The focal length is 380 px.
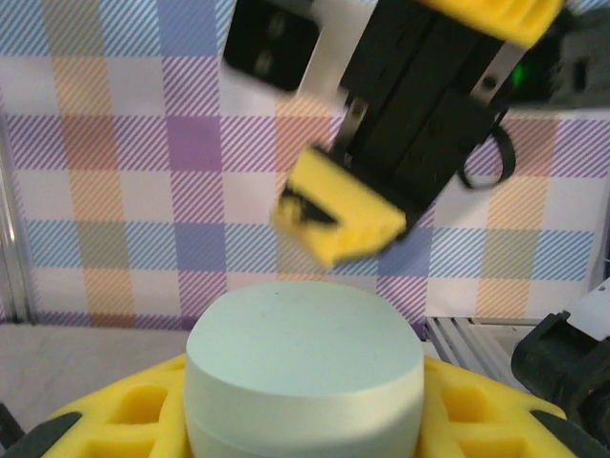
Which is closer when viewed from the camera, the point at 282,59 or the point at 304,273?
the point at 282,59

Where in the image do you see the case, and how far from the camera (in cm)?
[305,369], 5.3 cm

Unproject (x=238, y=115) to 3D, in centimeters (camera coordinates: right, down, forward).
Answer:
(-10.5, -18.0, 59.4)

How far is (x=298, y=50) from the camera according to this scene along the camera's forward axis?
0.598 ft

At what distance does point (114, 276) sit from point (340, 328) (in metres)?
0.701

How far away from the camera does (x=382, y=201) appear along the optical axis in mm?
170

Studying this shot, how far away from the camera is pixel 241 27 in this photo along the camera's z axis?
0.589 feet

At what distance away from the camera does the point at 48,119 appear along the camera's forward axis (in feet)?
1.977

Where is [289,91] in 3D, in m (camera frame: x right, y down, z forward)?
(-0.008, -0.070, 0.192)

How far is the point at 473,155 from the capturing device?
596 mm

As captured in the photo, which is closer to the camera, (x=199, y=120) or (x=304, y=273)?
(x=199, y=120)

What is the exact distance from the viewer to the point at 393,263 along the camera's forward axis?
646 mm

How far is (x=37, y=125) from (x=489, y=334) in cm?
81.2

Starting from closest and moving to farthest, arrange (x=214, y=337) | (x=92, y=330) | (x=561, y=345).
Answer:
(x=214, y=337), (x=561, y=345), (x=92, y=330)

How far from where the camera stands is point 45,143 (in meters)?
0.612

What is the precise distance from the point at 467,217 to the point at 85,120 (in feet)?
2.117

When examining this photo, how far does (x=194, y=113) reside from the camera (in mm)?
596
